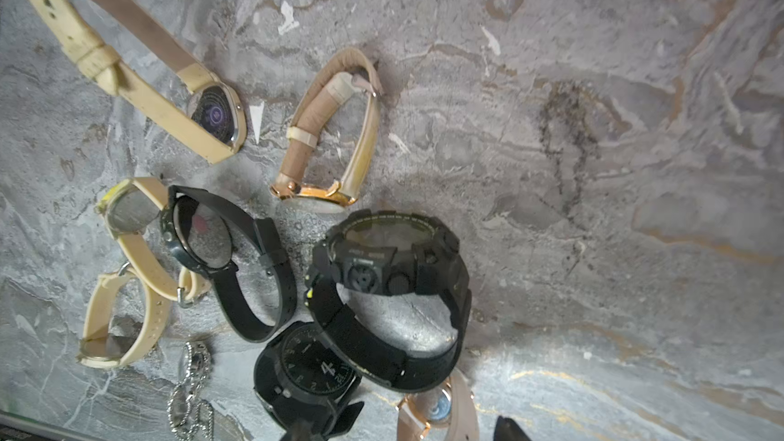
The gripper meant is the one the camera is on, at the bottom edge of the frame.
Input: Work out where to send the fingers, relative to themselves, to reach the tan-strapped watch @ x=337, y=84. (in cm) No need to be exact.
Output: 3 left / 9 up / 10 forward
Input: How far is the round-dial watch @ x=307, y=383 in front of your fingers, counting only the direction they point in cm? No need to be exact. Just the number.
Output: 4
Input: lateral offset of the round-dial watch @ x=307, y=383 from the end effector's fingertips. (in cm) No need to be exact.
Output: 5 left
